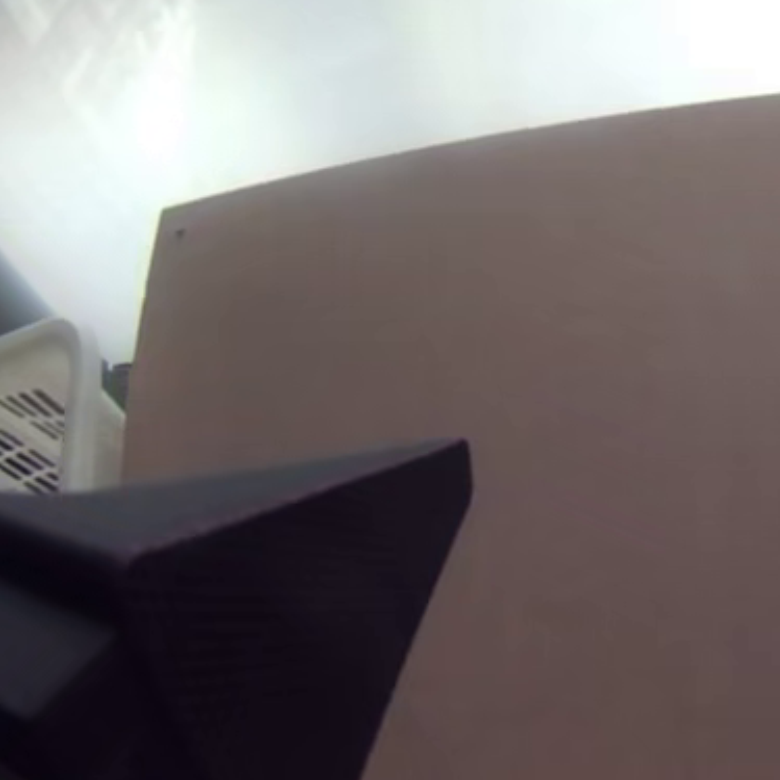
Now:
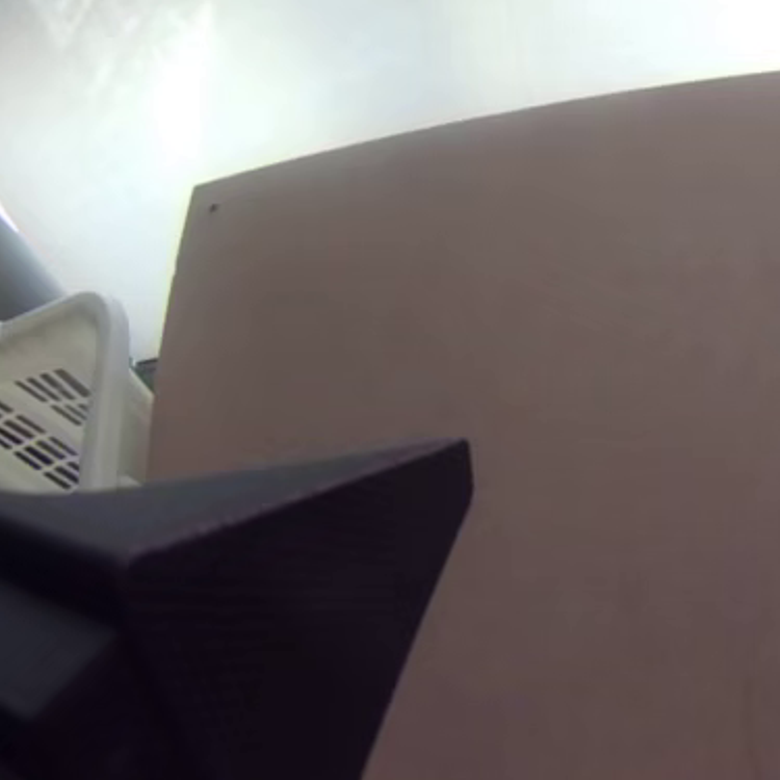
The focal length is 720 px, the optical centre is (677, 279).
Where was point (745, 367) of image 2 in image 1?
[703, 407]
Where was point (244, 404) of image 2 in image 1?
[213, 436]
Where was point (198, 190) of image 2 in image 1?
[166, 213]
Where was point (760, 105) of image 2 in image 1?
[724, 135]
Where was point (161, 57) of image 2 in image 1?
[130, 74]
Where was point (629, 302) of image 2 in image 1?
[588, 340]
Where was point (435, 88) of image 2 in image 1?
[403, 107]
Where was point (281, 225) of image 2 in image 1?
[248, 254]
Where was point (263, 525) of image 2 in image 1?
on the gripper
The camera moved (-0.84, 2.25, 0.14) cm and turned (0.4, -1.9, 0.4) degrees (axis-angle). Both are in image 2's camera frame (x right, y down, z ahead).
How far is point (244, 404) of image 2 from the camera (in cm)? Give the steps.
In image 1: (213, 436)
Lens distortion: too large to triangulate
Depth: about 33.0 cm
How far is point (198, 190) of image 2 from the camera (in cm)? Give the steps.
In image 1: (166, 213)
Lens distortion: too large to triangulate
Depth: about 41.5 cm
